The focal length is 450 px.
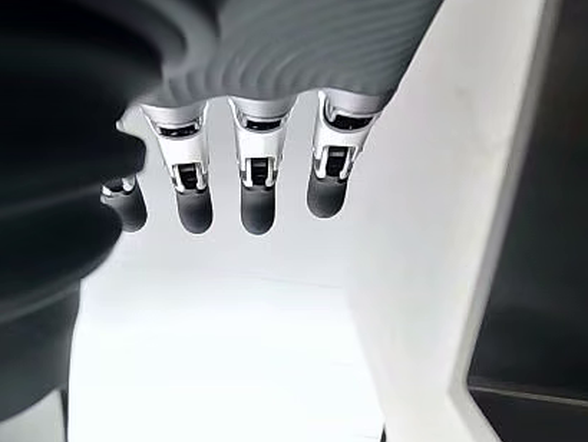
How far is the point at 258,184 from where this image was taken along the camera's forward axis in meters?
0.175

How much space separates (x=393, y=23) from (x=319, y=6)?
0.017m

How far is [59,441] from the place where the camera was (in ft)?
0.227

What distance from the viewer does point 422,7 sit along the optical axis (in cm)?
9.3

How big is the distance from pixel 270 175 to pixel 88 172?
0.115 m

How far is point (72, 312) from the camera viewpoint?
64 mm

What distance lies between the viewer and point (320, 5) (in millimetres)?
85

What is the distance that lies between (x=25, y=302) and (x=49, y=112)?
0.024 meters

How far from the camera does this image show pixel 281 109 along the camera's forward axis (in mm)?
139

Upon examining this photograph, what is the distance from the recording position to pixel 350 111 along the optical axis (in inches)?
5.59

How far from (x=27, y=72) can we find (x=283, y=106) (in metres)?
0.093

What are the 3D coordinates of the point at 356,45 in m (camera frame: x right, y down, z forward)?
(0.012, -0.035, 0.099)

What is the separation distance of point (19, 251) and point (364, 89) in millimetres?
94

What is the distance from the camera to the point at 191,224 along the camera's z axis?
0.681ft

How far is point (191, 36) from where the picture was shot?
7.5cm

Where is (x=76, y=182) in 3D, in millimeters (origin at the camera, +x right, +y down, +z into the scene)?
(-29, -5, 58)

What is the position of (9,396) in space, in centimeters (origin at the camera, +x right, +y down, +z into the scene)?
(-3.9, 2.4, 5.6)
